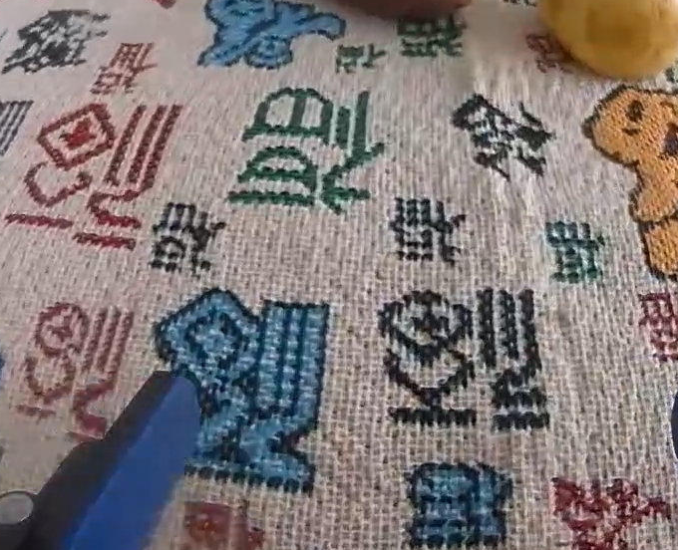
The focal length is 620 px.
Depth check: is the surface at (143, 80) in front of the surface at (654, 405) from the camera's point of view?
No
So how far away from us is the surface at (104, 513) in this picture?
79 mm
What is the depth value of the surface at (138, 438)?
92 mm
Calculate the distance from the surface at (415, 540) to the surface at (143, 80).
178 mm
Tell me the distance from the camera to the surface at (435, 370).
147 mm
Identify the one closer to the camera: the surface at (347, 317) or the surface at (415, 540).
The surface at (415, 540)
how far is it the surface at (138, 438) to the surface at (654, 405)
120 mm
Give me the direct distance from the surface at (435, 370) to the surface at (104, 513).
90 mm
